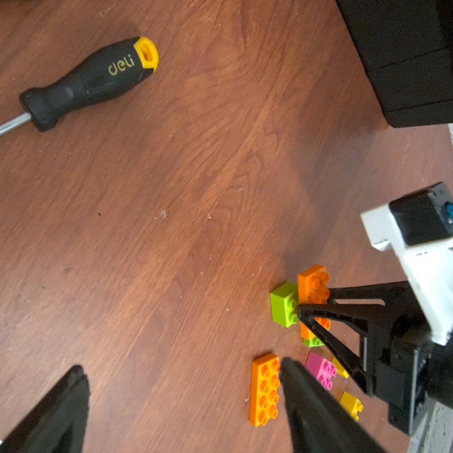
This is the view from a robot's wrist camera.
**Question:** What 3D move, in the hand's own frame, puts the fingertips on the screwdriver located at <122, 63> (millimetres)?
**Answer:** The move is 41 mm left, 90 mm up and 125 mm forward.

**Question:** Teleop check — nudging the hand 200 mm forward, would it still be short of the short green brick located at <284, 298>?
**Answer:** No.

**Question:** Quick one: lateral offset from the jaws to the short green brick located at <284, 298> (millimetres)?
**Answer:** It's 99 mm right.

